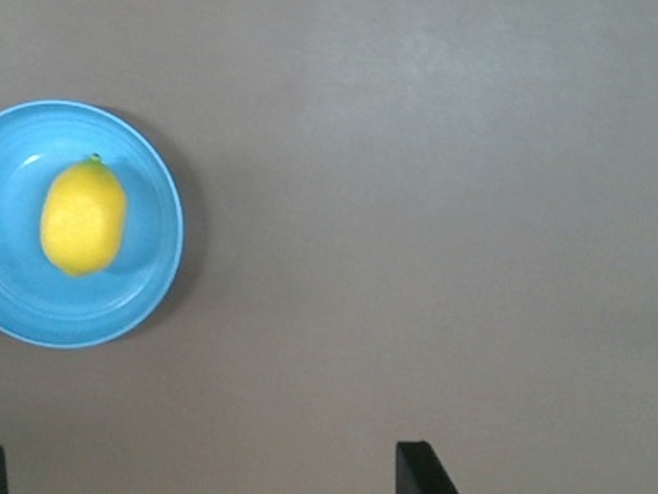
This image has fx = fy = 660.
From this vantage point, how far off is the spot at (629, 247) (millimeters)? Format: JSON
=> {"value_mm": 559}
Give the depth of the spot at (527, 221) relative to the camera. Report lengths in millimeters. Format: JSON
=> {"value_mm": 549}
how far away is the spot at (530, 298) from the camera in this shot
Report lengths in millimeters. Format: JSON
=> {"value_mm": 562}
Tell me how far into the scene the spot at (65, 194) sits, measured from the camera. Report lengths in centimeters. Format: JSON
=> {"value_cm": 45.9}
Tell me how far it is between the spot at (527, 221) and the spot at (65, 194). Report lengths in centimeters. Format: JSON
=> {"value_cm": 35.8}
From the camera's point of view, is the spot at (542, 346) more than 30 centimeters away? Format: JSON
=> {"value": true}
